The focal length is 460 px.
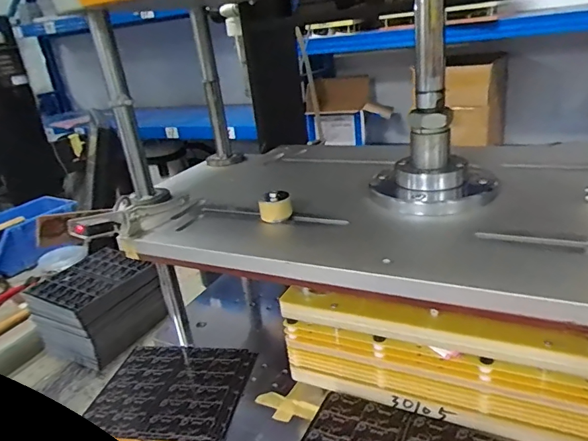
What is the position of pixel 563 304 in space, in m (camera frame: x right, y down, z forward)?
(0.179, 0.056, 0.304)

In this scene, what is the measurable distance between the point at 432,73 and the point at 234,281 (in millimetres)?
442

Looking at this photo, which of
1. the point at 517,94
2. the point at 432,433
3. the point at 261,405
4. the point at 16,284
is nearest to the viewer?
the point at 432,433

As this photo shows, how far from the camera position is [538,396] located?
37.2 cm

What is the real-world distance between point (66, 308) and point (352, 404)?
1.474 feet

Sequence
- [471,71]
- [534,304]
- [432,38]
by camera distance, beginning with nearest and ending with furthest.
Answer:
[534,304] → [432,38] → [471,71]

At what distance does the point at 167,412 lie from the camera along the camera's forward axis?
508mm

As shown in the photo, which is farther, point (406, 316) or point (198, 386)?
point (198, 386)

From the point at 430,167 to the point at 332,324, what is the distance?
19.5 cm

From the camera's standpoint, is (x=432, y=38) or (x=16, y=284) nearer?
(x=432, y=38)

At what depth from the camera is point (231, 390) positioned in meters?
0.529

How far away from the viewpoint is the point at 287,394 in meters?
0.521

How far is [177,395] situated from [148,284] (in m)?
0.266

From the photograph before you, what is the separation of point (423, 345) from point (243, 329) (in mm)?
448

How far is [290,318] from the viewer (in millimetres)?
457

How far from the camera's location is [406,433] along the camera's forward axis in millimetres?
402

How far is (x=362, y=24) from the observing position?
1501 mm

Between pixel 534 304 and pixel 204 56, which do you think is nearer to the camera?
pixel 534 304

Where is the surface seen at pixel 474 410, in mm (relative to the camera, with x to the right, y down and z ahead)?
(159, 167, 401)

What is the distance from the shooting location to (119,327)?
0.740 m

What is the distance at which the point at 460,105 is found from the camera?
1444mm

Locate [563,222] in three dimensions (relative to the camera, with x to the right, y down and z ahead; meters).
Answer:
(0.248, 0.002, 0.421)

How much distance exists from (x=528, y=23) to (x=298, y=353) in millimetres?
1361
